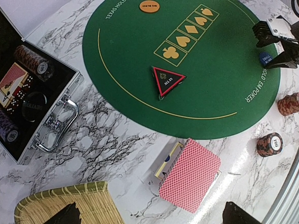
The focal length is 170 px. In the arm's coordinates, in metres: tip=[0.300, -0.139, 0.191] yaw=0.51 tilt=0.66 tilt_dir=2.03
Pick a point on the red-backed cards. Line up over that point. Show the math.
Red-backed cards: pixel (190, 175)
Going straight down, the gripper lands at: (147, 183)
Offset right in the image ≈ 0.062 m
Offset up in the image ≈ 0.013 m
Image right, in the arm's axes = (cos(yaw), sin(yaw)) = (cos(0.51), sin(0.51)) = (0.873, 0.488)
Image up, in the arm's axes = (-sin(yaw), cos(yaw)) = (-0.488, 0.873)
Move = offset right × image right + offset up × image up = 0.062 × (0.873, 0.488) + 0.013 × (-0.488, 0.873) = (0.048, 0.042) m
New position = tip + move = (0.300, -0.139) + (0.048, 0.042) = (0.348, -0.097) m
Distance to move = √(0.048² + 0.042²) = 0.064 m
Lined up before moving (within 0.02 m)? 0.064 ≥ 0.02, so no
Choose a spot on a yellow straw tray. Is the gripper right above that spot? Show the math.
Yellow straw tray: pixel (96, 209)
Going straight down, the gripper lands at: (147, 183)
Offset right in the image ≈ -0.082 m
Offset up in the image ≈ -0.041 m
Image right, in the arm's axes = (cos(yaw), sin(yaw)) = (cos(0.51), sin(0.51)) = (0.873, 0.488)
Image up, in the arm's axes = (-sin(yaw), cos(yaw)) = (-0.488, 0.873)
Move = offset right × image right + offset up × image up = -0.082 × (0.873, 0.488) + (-0.041) × (-0.488, 0.873) = (-0.052, -0.076) m
New position = tip + move = (0.300, -0.139) + (-0.052, -0.076) = (0.248, -0.215) m
Distance to move = √((-0.052)² + (-0.076)²) = 0.092 m
Lined up (within 0.02 m)? 0.092 ≥ 0.02, so no
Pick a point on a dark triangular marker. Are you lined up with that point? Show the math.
Dark triangular marker: pixel (166, 80)
Going straight down, the gripper lands at: (147, 183)
Offset right in the image ≈ 0.035 m
Offset up in the image ≈ 0.176 m
Image right, in the arm's axes = (cos(yaw), sin(yaw)) = (cos(0.51), sin(0.51)) = (0.873, 0.488)
Image up, in the arm's axes = (-sin(yaw), cos(yaw)) = (-0.488, 0.873)
Move = offset right × image right + offset up × image up = 0.035 × (0.873, 0.488) + 0.176 × (-0.488, 0.873) = (-0.055, 0.171) m
New position = tip + move = (0.300, -0.139) + (-0.055, 0.171) = (0.245, 0.032) m
Distance to move = √((-0.055)² + 0.171²) = 0.180 m
Lined up (within 0.02 m)? 0.180 ≥ 0.02, so no
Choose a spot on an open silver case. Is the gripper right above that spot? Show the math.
Open silver case: pixel (23, 92)
Going straight down, the gripper lands at: (147, 183)
Offset right in the image ≈ -0.253 m
Offset up in the image ≈ 0.167 m
Image right, in the arm's axes = (cos(yaw), sin(yaw)) = (cos(0.51), sin(0.51)) = (0.873, 0.488)
Image up, in the arm's axes = (-sin(yaw), cos(yaw)) = (-0.488, 0.873)
Move = offset right × image right + offset up × image up = -0.253 × (0.873, 0.488) + 0.167 × (-0.488, 0.873) = (-0.302, 0.022) m
New position = tip + move = (0.300, -0.139) + (-0.302, 0.022) = (-0.002, -0.117) m
Distance to move = √((-0.302)² + 0.022²) = 0.303 m
Lined up (within 0.02 m)? 0.303 ≥ 0.02, so no
